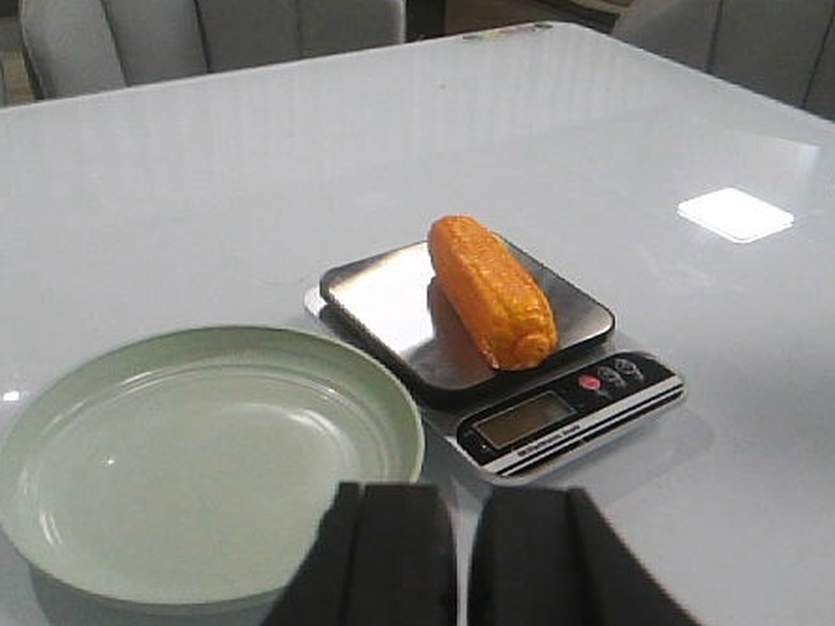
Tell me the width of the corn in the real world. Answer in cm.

Around 4.6 cm

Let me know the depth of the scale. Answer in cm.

Around 47.8 cm

